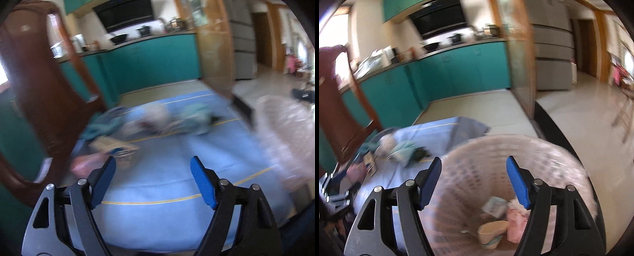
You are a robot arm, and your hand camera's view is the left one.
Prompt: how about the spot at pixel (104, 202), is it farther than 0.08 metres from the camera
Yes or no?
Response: yes

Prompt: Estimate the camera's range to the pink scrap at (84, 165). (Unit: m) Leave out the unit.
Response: 0.180

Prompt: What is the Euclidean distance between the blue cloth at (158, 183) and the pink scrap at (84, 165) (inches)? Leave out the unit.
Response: 5.1

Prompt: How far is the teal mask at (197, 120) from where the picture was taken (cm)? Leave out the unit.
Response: 23.2

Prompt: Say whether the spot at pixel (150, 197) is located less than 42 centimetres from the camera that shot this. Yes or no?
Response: yes

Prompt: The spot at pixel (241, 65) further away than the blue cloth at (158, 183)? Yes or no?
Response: yes

